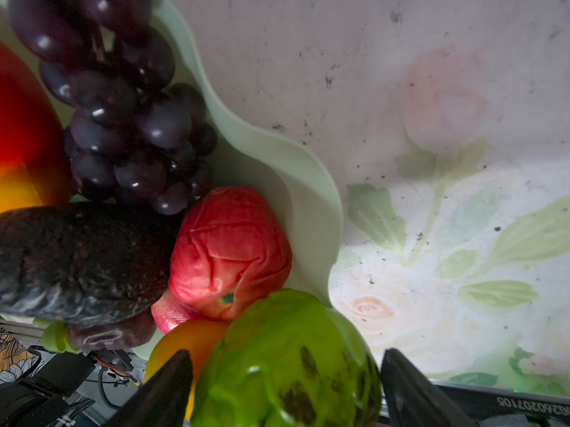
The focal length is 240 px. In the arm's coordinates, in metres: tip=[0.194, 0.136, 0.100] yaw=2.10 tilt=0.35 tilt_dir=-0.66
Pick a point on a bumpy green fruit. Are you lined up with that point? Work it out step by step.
Bumpy green fruit: pixel (276, 333)
Spot straight below the gripper: (325, 231)
Offset right in the image ≈ -0.001 m
Offset up in the image ≈ 0.022 m, ignoring height (the point only appears below the landing spot because of the viewpoint)
Image right, in the arm's axes = (cos(yaw), sin(yaw)) = (cos(2.10), sin(2.10)) = (-0.505, 0.863)
Image up, in the arm's axes = (-sin(yaw), cos(yaw)) = (-0.863, -0.505)
Move = offset right * image right + offset up * image up = -0.001 * (-0.505, 0.863) + 0.022 * (-0.863, -0.505) = (-0.018, -0.012) m
New position = tip + move = (0.194, 0.136) + (-0.018, -0.012) = (0.176, 0.124) m
Length of the move = sqrt((-0.018)^2 + (-0.012)^2) = 0.022 m
Lined up (within 0.02 m)? 0.022 >= 0.02, so no
